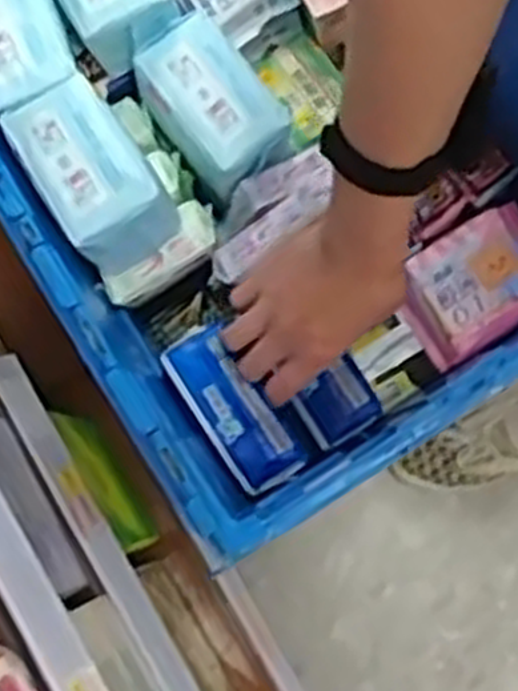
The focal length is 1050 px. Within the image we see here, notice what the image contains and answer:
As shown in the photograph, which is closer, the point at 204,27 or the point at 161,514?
the point at 204,27

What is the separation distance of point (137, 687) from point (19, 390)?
0.964 feet

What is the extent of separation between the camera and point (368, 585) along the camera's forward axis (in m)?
1.408

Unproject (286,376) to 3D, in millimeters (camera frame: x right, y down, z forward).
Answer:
(20, 21, 733)

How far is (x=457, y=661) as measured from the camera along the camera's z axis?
1.414 metres

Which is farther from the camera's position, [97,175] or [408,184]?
[97,175]

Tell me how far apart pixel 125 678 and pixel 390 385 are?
31.9 centimetres

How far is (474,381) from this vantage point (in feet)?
2.287

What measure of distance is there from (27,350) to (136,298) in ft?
1.506

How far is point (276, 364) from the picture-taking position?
0.732m

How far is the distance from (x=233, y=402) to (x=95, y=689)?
0.218 metres

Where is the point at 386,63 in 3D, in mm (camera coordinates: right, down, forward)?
(62, -138, 503)

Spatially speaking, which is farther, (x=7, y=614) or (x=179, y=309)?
(x=179, y=309)

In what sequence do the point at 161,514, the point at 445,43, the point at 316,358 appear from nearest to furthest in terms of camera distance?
the point at 445,43, the point at 316,358, the point at 161,514

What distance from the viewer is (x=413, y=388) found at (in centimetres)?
87.2

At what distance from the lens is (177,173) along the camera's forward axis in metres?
0.817

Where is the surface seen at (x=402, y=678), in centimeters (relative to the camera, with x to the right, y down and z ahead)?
(19.2, 44.2, 140.8)

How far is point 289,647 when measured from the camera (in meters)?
1.383

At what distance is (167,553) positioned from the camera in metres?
1.328

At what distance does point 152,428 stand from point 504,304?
0.331 m

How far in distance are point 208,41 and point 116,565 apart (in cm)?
49.4

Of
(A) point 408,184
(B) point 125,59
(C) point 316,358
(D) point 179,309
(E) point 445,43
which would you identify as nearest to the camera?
(E) point 445,43

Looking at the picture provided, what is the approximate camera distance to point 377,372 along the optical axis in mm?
869
